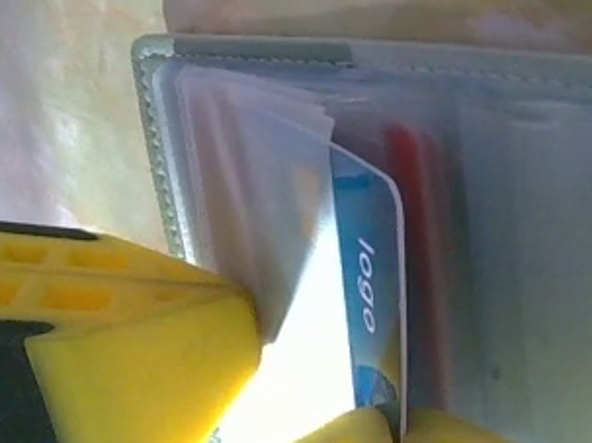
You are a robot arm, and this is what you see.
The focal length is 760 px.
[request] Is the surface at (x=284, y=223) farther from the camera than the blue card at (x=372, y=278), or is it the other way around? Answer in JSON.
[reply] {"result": "surface at (x=284, y=223)"}
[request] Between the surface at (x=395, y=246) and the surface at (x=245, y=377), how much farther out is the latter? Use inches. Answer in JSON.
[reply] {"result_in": 1.7}
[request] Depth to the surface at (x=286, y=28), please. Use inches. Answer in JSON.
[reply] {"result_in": 4.7}
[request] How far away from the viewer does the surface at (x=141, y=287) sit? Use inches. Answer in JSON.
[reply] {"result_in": 5.1}
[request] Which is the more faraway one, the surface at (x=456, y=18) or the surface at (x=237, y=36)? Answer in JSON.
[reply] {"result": "surface at (x=237, y=36)"}
